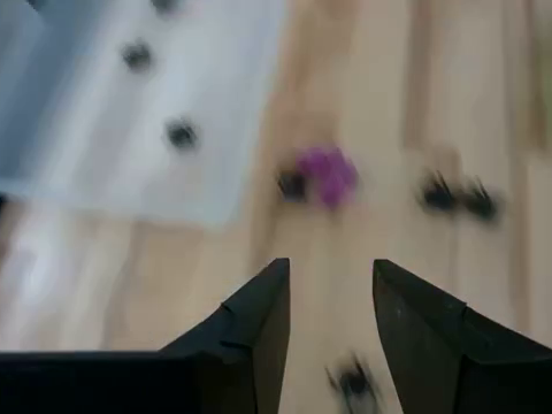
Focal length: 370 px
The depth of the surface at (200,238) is 27.6 cm.
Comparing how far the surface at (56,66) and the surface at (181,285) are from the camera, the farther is the surface at (56,66).
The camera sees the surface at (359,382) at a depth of 21.8 cm.
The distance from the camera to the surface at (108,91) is 34.5 cm.
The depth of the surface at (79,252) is 29.5 cm.
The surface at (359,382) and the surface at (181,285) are 13.5 cm apart.
